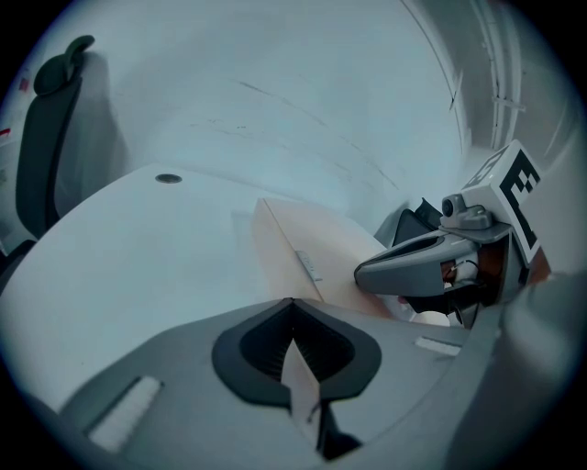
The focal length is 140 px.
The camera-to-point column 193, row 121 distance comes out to 29.4 cm.
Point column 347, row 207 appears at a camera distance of 70.8 cm.
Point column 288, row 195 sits 55.8 cm from the camera.
